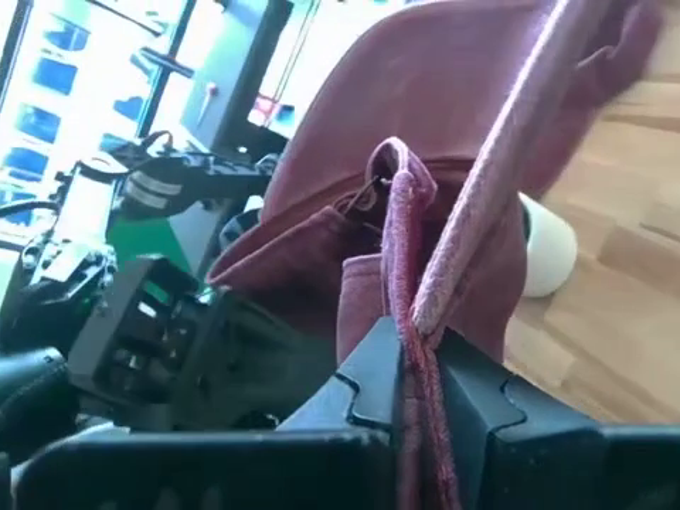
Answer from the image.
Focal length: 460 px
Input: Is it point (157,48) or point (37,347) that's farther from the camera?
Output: point (157,48)
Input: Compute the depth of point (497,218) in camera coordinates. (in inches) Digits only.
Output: 3.8
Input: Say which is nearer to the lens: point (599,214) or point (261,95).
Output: point (599,214)
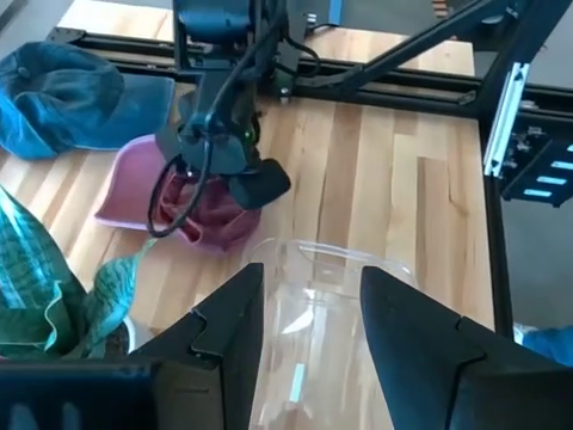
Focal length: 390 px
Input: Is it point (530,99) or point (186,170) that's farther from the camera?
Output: point (530,99)
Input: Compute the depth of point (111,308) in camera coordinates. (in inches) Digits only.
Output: 12.0
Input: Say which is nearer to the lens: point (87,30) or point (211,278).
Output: point (211,278)
